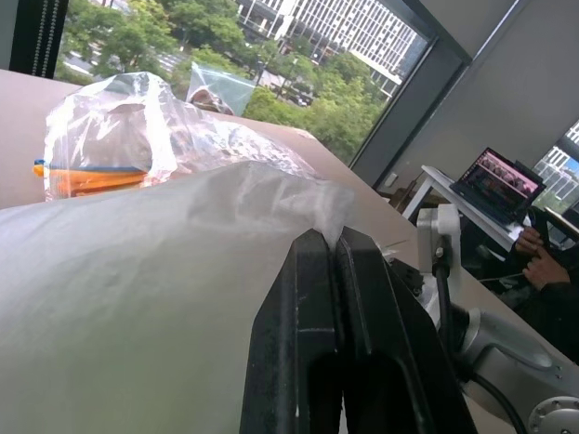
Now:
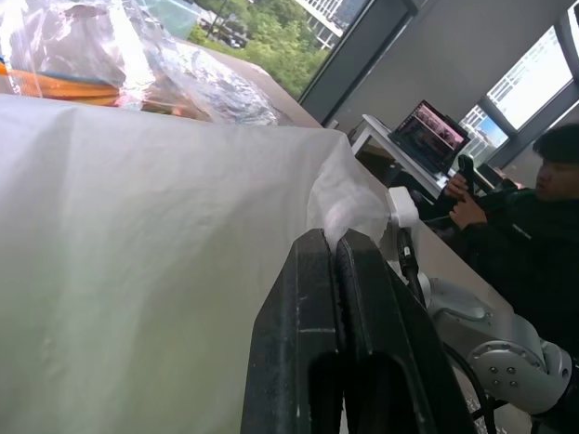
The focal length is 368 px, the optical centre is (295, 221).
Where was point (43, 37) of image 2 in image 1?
[86, 138]
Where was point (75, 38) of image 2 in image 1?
[116, 134]
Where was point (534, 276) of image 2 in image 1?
out of view
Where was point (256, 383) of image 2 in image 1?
on the gripper
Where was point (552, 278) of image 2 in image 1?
out of view
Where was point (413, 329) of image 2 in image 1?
on the gripper
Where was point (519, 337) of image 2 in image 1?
out of view
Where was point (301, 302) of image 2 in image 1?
on the gripper
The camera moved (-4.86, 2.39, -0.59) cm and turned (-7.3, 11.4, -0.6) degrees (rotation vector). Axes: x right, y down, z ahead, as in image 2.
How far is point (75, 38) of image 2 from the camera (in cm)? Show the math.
In image 1: (116, 134)
Lens distortion: small
Without the rotation = (116, 134) rotated by (7.3, -11.4, 0.6) degrees = (5, 64)
Parallax in x = 5 − 75 = -70 px
Pixels from centre = 5 − 295 = -290 px
Depth = (focal length × move right − pixels from centre × move ahead) / parallax = (368 × (-4.86) − (-290) × (-0.59)) / (-70) = (-1788.48 − 171.1) / (-70) = -1959.58 / (-70) = 28.0 cm
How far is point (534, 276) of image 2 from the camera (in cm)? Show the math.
In image 1: out of view, so can't triangulate
Depth by eye ≈ 88.7 cm
